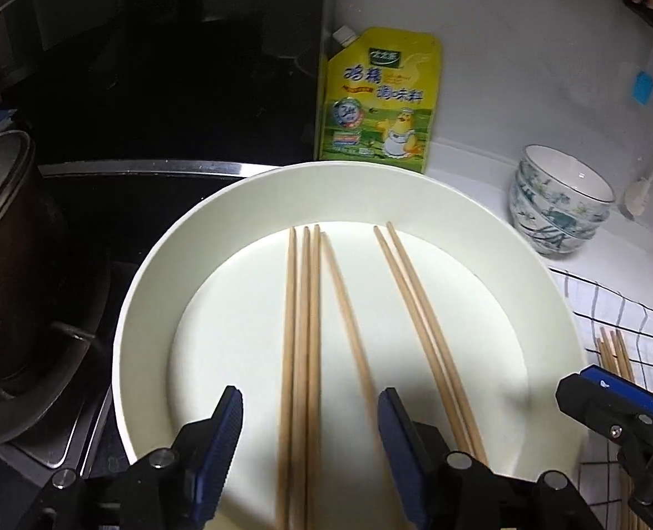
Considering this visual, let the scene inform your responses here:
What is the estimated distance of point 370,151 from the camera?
1.245 ft

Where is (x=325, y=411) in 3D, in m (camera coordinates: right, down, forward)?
(0.000, 0.089, 0.194)

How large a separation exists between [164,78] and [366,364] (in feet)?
1.12

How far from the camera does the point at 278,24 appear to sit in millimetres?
248

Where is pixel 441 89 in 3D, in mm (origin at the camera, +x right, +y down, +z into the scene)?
(135, -210, 347)

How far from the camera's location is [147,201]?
0.34 m

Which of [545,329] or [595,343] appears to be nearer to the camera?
[545,329]

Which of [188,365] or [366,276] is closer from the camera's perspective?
[188,365]

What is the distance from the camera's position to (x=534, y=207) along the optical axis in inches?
11.91

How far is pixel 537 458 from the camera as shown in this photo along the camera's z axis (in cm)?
16.1

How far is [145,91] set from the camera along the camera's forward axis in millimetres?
305

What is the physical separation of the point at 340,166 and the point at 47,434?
1.031ft

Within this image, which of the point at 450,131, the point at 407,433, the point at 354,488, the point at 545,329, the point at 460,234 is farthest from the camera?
the point at 450,131

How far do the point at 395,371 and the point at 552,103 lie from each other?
1.232 ft

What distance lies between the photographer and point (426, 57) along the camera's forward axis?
1.035ft

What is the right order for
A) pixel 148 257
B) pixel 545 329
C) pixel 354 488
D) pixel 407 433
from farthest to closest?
pixel 545 329
pixel 148 257
pixel 354 488
pixel 407 433

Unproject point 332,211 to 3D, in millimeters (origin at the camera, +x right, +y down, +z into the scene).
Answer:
(6, -45, 286)

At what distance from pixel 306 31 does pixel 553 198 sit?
10.86 inches

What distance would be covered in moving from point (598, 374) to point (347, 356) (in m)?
0.16

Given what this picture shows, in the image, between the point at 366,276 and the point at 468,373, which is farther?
the point at 366,276

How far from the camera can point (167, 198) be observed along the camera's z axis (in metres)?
0.34

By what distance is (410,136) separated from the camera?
1.208ft

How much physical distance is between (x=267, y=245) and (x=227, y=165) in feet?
0.51
